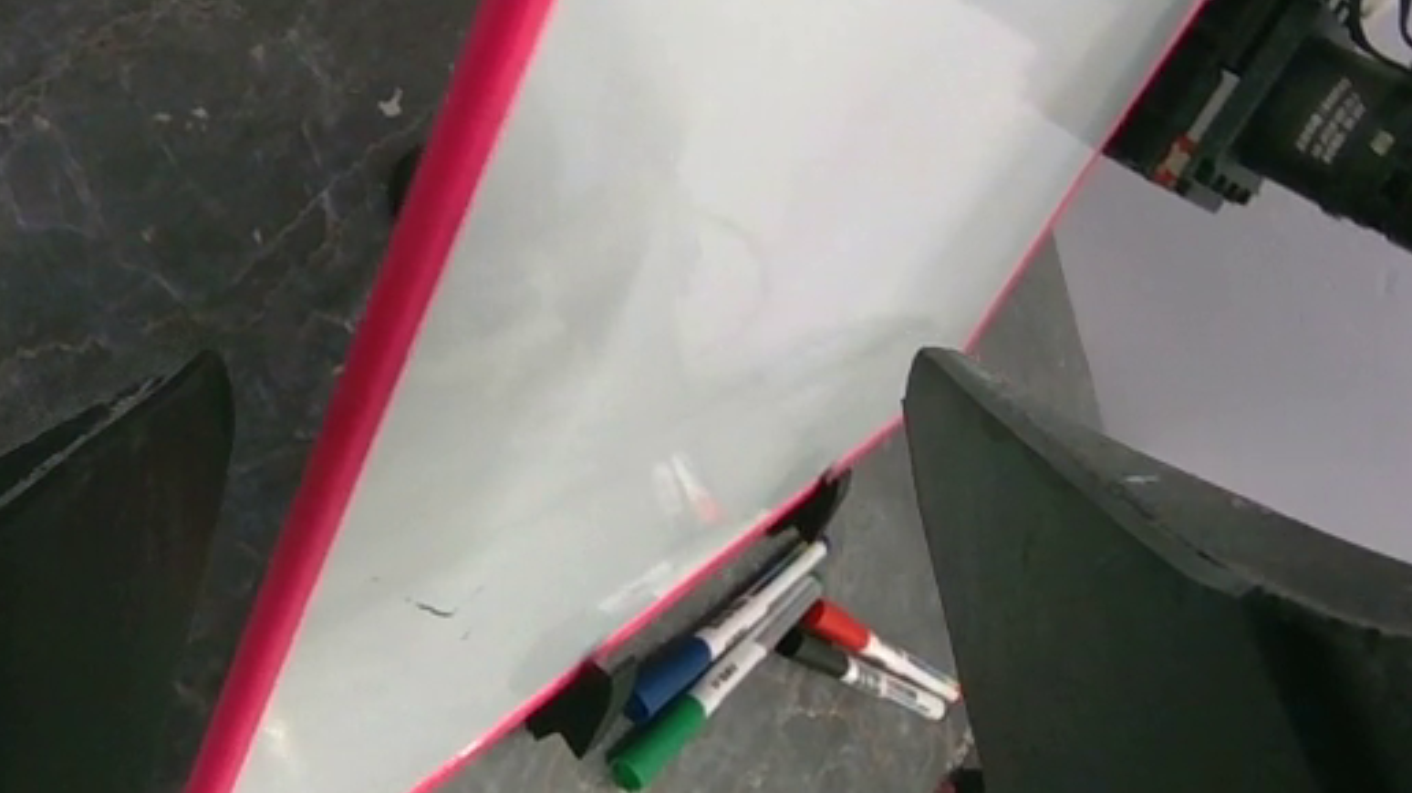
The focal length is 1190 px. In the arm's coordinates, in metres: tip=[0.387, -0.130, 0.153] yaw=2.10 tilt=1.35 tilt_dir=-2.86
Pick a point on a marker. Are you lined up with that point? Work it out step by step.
Marker: pixel (671, 728)
Where the gripper would land, going straight down: (34, 485)
Gap right in the image: about 0.209 m
Gap up in the image: about -0.052 m
Image right, in the arm's axes = (cos(yaw), sin(yaw)) = (cos(2.10), sin(2.10)) = (-0.505, 0.863)
Image up, in the arm's axes = (-sin(yaw), cos(yaw)) = (-0.863, -0.505)
Move = gap right * image right + gap up * image up = 0.209 * (-0.505, 0.863) + (-0.052) * (-0.863, -0.505) = (-0.061, 0.207) m
Target = tip + move = (0.387, -0.130) + (-0.061, 0.207) = (0.326, 0.077) m
Distance to move = sqrt((-0.061)^2 + 0.207^2) = 0.216 m
Lined up (within 0.02 m)? 0.216 >= 0.02, so no
